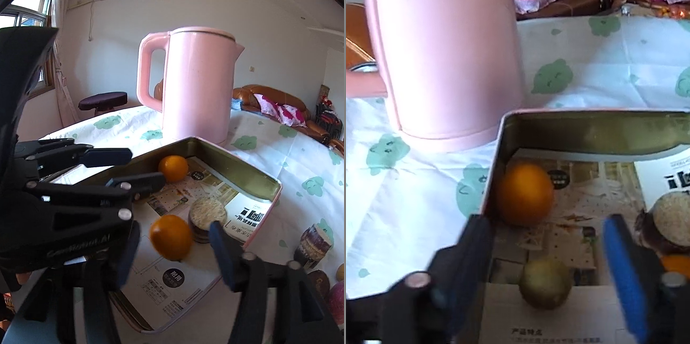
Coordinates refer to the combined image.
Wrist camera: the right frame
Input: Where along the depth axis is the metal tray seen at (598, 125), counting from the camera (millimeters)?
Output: 215 mm
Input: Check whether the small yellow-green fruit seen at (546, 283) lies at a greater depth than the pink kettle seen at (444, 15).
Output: no
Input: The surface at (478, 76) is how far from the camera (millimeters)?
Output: 236 mm
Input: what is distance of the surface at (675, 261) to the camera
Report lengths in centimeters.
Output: 12.2 cm
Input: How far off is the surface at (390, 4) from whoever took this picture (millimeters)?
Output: 187 mm
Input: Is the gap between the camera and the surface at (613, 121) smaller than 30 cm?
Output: yes
